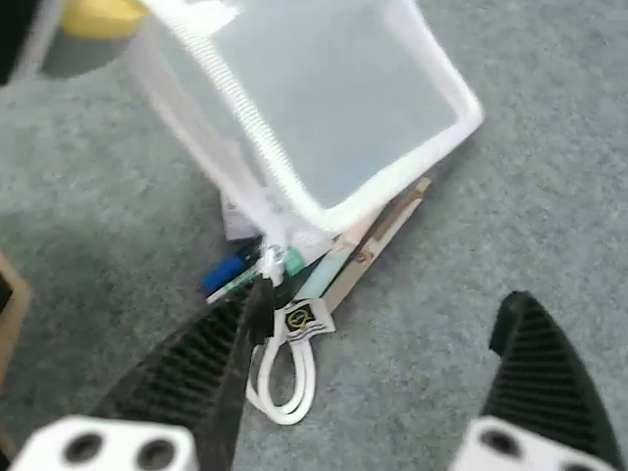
Q1. What's the z-distance of the spot at (130, 276) from the camera? Tell me briefly.
A1. 10 in, roughly.

Q2. Based on this photo, what's the distance between the spot at (130, 276) and the spot at (442, 330)? Tell me briefly.
A2. Just about 7 in.

Q3. how far away is the spot at (179, 307) from the camera in this shot
Tell me briefly.
A3. Depth: 10 in.

Q4. How much depth separates the spot at (41, 390) from the spot at (505, 78)? Tell me briefly.
A4. About 3 in further away.

Q5. i need the depth for the spot at (31, 240)
Tell me briefly.
A5. Approximately 10 in.

Q6. the depth at the spot at (442, 330)? Tell me briefly.
A6. About 11 in.

Q7. What's the distance to the spot at (400, 247) from the camera position? Tell me briefly.
A7. The spot at (400, 247) sits about 11 in away.

